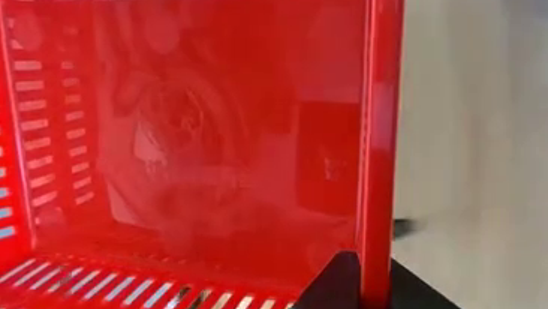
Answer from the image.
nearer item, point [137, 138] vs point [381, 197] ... point [381, 197]
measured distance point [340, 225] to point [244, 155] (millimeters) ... 53
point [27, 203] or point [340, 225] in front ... point [340, 225]
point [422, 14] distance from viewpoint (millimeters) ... 398
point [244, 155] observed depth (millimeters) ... 217
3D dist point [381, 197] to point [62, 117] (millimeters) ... 215
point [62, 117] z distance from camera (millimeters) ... 255
